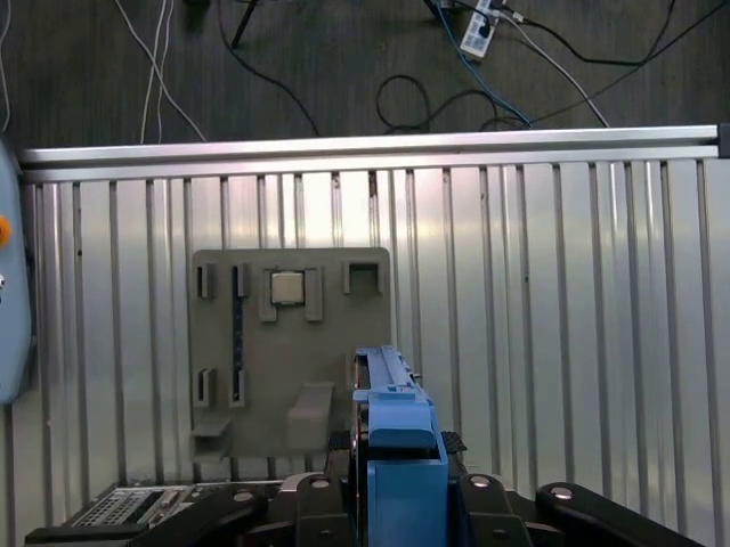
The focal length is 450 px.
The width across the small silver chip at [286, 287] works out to 1.3 inches.
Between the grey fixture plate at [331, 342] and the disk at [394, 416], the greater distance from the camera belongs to the grey fixture plate.
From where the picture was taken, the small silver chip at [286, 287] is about 18.4 inches away.
